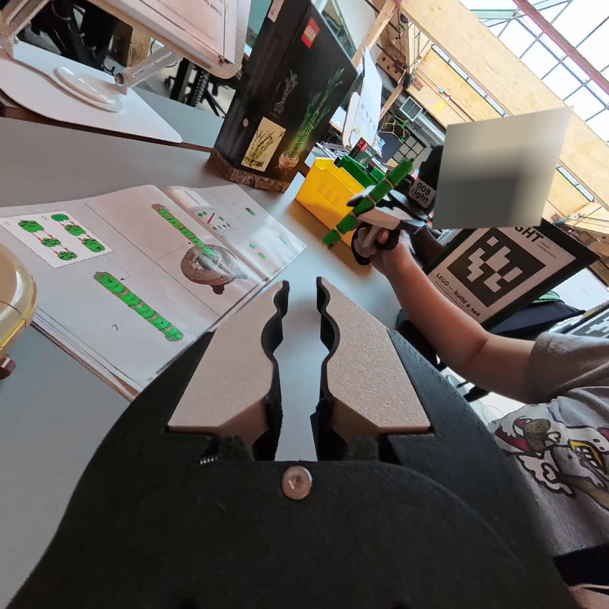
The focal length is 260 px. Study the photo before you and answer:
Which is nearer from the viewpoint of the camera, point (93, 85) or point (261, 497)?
point (261, 497)

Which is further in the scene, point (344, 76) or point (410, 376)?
point (344, 76)

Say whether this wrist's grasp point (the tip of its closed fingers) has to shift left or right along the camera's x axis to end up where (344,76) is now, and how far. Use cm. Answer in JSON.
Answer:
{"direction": "right", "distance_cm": 7.4}

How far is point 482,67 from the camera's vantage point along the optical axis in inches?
185.10

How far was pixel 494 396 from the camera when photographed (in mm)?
736

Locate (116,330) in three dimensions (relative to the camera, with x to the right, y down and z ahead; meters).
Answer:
(-0.138, 0.019, 0.188)

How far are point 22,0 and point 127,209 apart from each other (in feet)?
0.763

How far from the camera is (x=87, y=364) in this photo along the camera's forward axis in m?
0.165

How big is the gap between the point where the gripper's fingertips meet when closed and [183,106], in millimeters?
662

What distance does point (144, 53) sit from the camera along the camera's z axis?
2369mm

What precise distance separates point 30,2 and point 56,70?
9.0cm

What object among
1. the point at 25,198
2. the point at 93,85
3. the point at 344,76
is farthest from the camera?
the point at 344,76

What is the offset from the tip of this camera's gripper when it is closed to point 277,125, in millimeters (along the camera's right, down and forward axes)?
(-47, -298, 293)

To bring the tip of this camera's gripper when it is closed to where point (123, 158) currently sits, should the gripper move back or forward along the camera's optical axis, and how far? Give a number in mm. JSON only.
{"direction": "forward", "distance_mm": 170}

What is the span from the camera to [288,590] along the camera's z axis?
0.038 meters

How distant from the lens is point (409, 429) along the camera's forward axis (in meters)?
0.063

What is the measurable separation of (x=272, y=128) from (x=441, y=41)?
6.895 meters

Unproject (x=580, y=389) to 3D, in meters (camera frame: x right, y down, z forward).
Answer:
(0.340, 0.105, 0.315)

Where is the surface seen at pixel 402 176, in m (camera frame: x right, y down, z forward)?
(0.114, -0.149, 0.296)

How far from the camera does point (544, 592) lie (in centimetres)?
4.1

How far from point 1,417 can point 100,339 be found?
0.196 feet

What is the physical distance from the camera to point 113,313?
19.4cm

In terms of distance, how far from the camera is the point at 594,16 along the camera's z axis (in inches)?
158.65

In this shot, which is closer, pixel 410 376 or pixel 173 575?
pixel 173 575

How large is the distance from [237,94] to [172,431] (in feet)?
1.694

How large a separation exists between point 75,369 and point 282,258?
0.296 m

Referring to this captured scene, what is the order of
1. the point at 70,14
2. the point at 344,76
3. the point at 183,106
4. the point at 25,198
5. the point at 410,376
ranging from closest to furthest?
1. the point at 410,376
2. the point at 25,198
3. the point at 344,76
4. the point at 183,106
5. the point at 70,14
